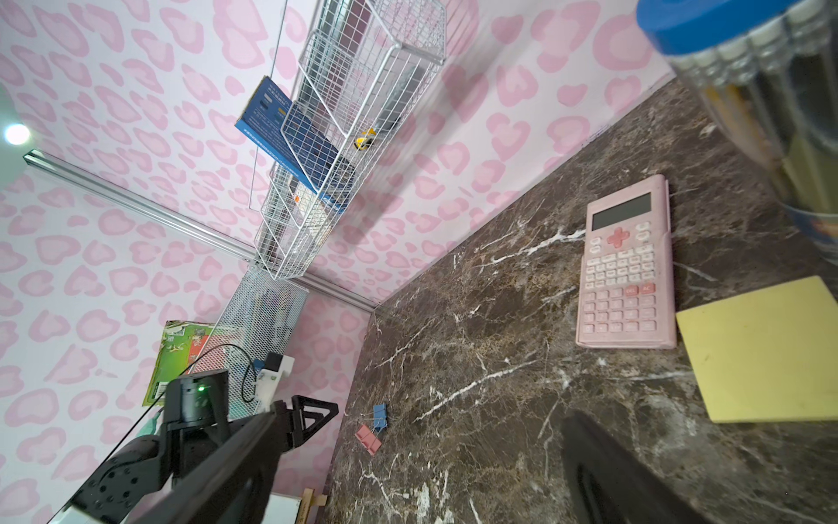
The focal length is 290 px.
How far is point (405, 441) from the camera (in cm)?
51.9
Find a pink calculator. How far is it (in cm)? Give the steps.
Location: (626, 290)
Edge pixels: (626, 187), (626, 347)
Size in the image = 347 - 187 = 160 px
True size ≈ 16.2 cm
Distance from the camera = focal length × true size / size in the image = 290 × 16.2 / 160 = 29.4 cm
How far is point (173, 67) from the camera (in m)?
0.505
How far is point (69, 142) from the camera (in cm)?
69.4
